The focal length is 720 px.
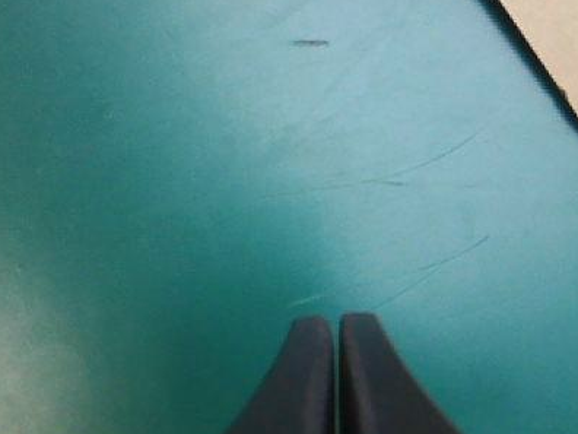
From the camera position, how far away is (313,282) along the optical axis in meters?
0.180

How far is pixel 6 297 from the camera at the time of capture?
17.8cm

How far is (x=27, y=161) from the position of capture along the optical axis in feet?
0.585

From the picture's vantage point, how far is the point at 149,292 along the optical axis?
0.588 feet

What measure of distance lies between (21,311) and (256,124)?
0.235ft

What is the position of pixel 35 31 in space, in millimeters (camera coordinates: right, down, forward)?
(-61, -45, 179)

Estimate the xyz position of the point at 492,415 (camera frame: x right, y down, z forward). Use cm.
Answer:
(5.1, 5.0, 18.1)

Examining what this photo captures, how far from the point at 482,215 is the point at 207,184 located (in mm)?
70

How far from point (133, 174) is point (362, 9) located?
0.071m

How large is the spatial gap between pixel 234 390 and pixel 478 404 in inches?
2.39

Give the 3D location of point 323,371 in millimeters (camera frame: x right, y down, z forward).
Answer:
(5, 21, 97)

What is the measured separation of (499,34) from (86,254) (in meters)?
0.117

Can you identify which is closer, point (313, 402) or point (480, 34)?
point (313, 402)

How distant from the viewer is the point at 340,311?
181mm

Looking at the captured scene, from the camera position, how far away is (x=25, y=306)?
17.8cm

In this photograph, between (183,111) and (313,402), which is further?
(183,111)

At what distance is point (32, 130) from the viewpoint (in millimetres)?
178

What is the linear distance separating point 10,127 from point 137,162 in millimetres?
31

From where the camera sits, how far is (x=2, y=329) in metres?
0.178

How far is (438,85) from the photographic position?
0.181 m
